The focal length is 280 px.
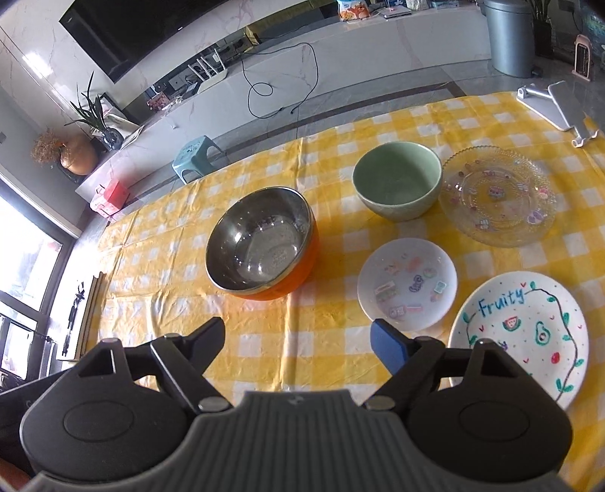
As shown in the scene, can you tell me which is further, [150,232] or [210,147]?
[210,147]

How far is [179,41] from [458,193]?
1.670 metres

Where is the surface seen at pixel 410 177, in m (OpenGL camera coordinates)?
(0.125, 0.087, -0.292)

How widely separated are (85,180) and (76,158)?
0.695ft

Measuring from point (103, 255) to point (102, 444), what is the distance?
715 mm

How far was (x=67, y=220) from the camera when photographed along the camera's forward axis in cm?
189.7

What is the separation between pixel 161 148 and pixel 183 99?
0.353 meters

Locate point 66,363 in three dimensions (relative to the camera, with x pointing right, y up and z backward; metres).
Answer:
(-0.536, -0.252, -0.457)

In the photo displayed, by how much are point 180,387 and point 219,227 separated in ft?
0.865

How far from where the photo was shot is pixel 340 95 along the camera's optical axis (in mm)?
1211

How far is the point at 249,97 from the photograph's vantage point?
1284 millimetres

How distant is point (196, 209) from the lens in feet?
1.573

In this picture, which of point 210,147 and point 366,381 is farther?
point 210,147

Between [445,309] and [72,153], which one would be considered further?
[72,153]

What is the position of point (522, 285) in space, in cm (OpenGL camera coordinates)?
(20.0, -2.8, -19.4)

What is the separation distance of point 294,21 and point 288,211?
1.461 metres

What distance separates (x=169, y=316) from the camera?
375 mm

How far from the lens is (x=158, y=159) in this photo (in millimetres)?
1608

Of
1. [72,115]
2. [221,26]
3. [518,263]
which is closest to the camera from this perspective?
[518,263]

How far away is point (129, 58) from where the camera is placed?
112.5 cm

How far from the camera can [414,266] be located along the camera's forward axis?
0.258 meters

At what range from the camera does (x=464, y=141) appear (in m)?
0.306

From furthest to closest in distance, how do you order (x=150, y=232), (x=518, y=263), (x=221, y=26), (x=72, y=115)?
(x=72, y=115), (x=221, y=26), (x=150, y=232), (x=518, y=263)
